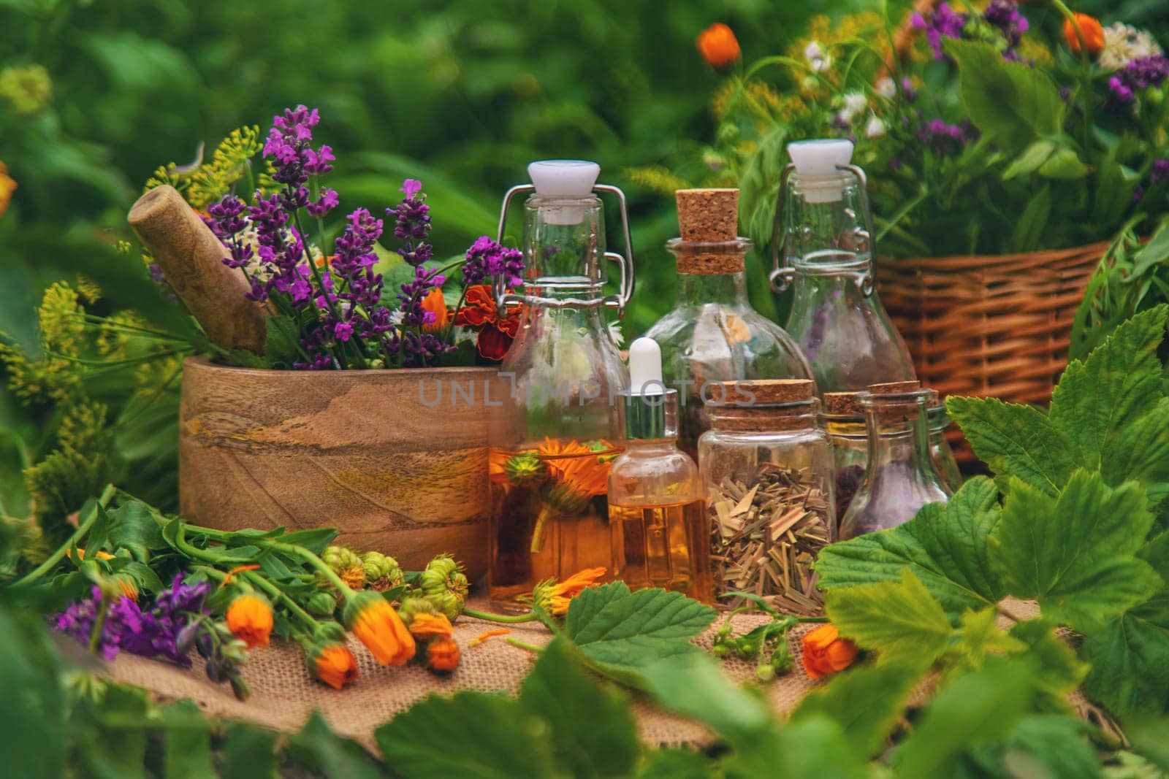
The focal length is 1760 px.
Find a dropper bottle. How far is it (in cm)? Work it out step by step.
Location: (656, 487)
Endpoints: (640, 338), (668, 588)
Size in pixels = √((668 - 640)² + (588 - 338)²) = 252 px
True size ≈ 10.1 cm
Depth = focal length × true size / size in pixels = 1760 × 10.1 / 252 = 70.5 cm
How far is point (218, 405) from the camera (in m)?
0.732
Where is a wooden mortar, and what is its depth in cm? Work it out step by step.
Location: (343, 455)
Endpoints: (179, 436), (485, 473)
Size in pixels = √((485 - 179)² + (473 - 436)²) = 308 px
True size ≈ 12.9 cm
Depth = focal length × true size / size in pixels = 1760 × 12.9 / 308 = 73.7 cm
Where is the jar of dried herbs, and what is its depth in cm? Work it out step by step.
Location: (768, 492)
Endpoints: (761, 382), (775, 607)
Size in pixels = √((775 - 761)² + (607 - 382)²) = 225 px
True size ≈ 9.0 cm
Depth = focal length × true size / size in pixels = 1760 × 9.0 / 225 = 70.4 cm
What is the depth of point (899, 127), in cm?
87.3
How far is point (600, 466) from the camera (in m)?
0.722
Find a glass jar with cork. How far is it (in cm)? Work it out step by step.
Location: (714, 313)
Endpoints: (695, 453), (707, 189)
Size in pixels = √((707 - 695)² + (453 - 189)²) = 264 px
True size ≈ 11.6 cm
Depth = focal length × true size / size in pixels = 1760 × 11.6 / 264 = 77.3 cm
